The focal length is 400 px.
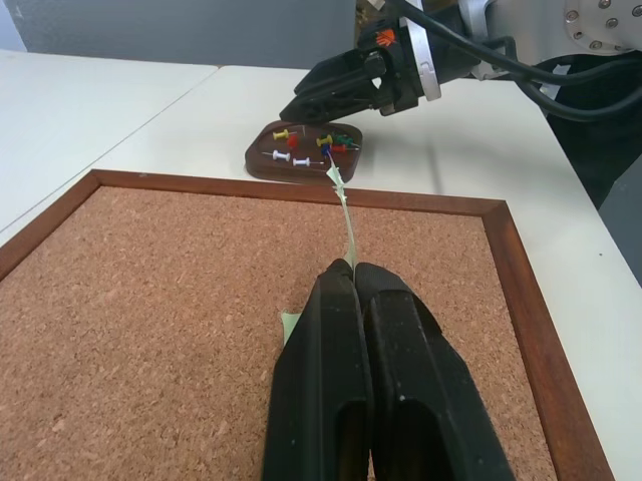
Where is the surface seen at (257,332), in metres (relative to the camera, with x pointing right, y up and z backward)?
(-0.029, -0.040, -0.178)

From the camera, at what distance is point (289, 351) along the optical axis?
0.068m

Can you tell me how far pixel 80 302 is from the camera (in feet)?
0.626

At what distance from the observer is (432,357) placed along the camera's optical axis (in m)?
0.063

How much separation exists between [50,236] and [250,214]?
0.117 metres

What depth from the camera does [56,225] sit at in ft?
0.785

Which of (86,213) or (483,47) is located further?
(86,213)

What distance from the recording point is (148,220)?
243mm

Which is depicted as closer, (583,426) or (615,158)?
(583,426)

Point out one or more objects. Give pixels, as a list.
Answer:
- note [347,223]

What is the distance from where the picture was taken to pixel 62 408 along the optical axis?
5.86 inches

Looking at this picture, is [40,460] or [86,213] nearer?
[40,460]

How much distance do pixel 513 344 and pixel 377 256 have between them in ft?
0.261

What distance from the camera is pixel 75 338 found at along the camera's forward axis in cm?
17.4

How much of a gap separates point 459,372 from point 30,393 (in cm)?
16.9

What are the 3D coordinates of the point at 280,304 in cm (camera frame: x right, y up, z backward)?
(-2.0, -2.9, -19.1)

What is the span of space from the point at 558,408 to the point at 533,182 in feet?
0.650

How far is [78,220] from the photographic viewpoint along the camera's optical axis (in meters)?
0.243
